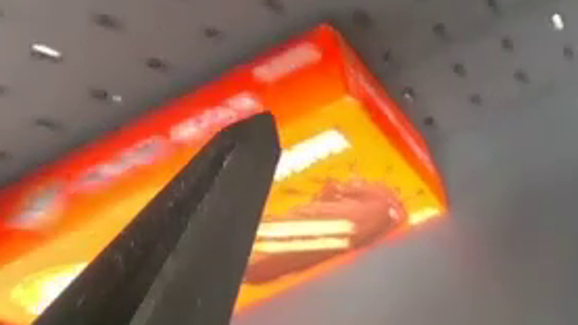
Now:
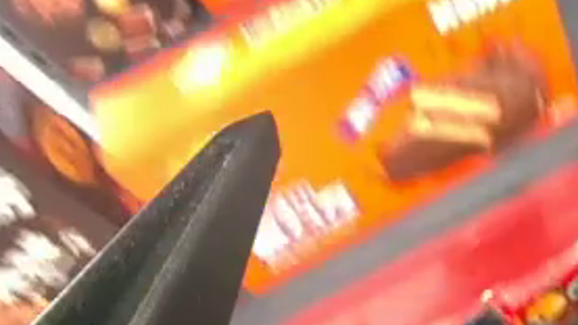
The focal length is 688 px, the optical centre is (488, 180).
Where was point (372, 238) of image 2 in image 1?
out of view
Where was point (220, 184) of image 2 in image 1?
on the gripper
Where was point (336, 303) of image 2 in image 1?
out of view
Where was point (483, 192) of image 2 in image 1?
out of view
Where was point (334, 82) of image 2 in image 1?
out of view
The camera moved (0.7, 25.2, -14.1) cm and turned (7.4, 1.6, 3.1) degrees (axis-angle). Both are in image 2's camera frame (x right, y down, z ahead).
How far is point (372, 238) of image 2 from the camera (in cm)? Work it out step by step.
Same point in image 1: out of view, so can't triangulate
Depth ≈ 31.2 cm
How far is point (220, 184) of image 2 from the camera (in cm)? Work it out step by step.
Same point in image 1: it moves with the camera, so can't triangulate
Depth ≈ 10.3 cm
